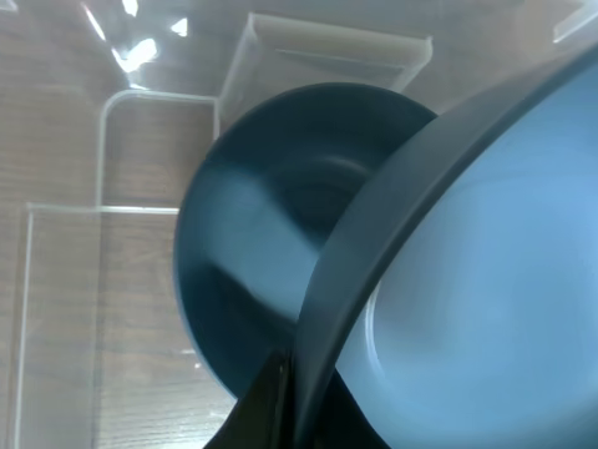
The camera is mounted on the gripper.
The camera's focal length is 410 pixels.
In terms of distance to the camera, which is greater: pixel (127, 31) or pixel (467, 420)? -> pixel (127, 31)
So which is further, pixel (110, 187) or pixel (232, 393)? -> pixel (110, 187)
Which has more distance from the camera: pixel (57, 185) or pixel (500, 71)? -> pixel (500, 71)
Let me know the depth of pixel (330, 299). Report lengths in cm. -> approx. 7.6 cm
